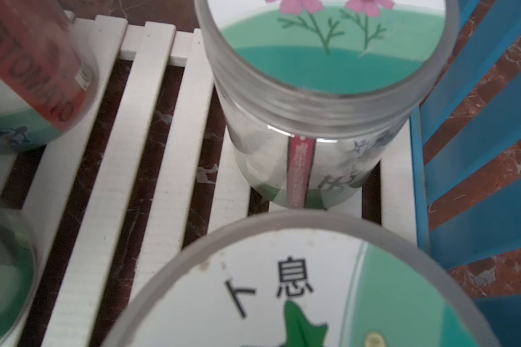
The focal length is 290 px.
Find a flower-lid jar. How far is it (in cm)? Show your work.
Location: (330, 23)
Edge pixels: (214, 75), (438, 75)
Span in the image = 438 - 214 = 224 px
Physical span ≈ 6.8 cm
Depth = focal length * physical span / span in the image = 290 * 6.8 / 224 = 8.8 cm
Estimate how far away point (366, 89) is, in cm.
8.2
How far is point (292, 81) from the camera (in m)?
0.081
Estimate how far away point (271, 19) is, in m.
0.086
